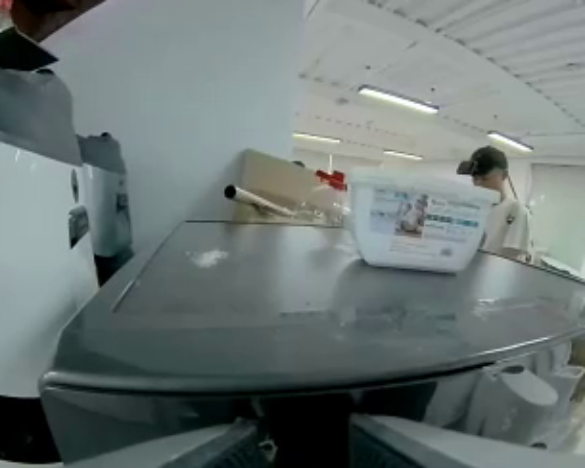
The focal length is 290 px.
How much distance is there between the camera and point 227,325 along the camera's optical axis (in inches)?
5.65

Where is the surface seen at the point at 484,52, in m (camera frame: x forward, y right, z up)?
(2.376, 1.889, 1.869)

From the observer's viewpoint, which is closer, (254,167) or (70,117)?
(70,117)

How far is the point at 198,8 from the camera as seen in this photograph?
1247 millimetres

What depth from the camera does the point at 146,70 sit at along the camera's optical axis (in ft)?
3.992

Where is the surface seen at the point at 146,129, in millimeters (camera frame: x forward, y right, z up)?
(1269, -684, 507)

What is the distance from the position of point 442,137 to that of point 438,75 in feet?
6.720

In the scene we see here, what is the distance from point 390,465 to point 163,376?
0.087m

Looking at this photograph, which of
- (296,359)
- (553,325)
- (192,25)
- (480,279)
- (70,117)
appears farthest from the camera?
(192,25)

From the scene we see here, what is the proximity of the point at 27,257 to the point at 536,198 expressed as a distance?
260.68 inches

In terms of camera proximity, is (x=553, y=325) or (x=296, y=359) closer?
(x=296, y=359)

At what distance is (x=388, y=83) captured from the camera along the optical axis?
3536mm

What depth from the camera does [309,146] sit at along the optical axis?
5146 mm

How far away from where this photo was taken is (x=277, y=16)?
1413mm

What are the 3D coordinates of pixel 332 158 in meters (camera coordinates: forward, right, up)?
(5.194, 0.726, 1.386)

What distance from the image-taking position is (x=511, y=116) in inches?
140.64

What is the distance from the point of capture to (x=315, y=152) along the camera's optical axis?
5202mm

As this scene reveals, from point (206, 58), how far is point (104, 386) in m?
1.588

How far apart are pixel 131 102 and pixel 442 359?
1.534m

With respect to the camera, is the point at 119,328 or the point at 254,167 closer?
the point at 119,328

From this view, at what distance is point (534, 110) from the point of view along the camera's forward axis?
314.0cm

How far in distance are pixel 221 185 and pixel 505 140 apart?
5.129m

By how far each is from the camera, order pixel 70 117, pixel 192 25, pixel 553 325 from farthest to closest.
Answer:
pixel 192 25 > pixel 70 117 > pixel 553 325
